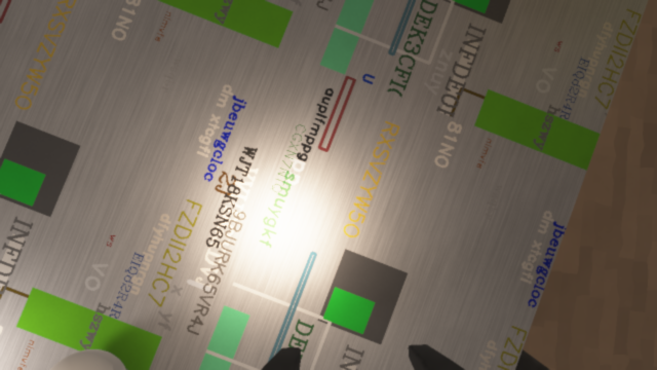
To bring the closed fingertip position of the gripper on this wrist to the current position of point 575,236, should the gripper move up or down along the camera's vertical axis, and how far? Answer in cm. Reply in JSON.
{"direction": "down", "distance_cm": 6.5}

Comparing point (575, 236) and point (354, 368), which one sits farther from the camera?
point (575, 236)

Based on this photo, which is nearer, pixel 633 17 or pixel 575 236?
pixel 633 17

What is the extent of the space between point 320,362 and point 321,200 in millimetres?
69

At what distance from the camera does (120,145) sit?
17.0cm

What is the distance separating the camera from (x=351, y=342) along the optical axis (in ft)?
0.558

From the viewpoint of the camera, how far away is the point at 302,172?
172 millimetres

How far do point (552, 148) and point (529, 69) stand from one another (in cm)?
3.7

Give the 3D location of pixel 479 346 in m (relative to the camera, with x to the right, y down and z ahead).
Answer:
(0.065, 0.070, 0.172)

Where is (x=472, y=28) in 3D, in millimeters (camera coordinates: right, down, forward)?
(64, -69, 177)

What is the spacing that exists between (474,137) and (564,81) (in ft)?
0.156

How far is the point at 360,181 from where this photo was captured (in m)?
0.173

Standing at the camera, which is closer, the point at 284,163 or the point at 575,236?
the point at 284,163

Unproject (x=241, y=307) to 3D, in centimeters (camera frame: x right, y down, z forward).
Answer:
(-3.7, 5.2, 16.9)

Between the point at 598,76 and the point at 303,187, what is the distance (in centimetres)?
14.1

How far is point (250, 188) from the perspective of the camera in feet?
0.562

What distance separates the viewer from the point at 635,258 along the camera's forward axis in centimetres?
96.6

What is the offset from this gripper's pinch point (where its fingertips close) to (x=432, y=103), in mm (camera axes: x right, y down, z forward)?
(36, -97, 30)

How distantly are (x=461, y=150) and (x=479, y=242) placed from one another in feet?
0.133

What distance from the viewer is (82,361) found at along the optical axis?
0.147m

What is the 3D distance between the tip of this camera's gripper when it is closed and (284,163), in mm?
80

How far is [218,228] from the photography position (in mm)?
170

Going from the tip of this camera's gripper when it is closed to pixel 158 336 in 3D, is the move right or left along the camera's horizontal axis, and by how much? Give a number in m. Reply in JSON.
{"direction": "left", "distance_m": 0.081}

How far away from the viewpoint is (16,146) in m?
0.169

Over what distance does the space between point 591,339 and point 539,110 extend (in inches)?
40.54
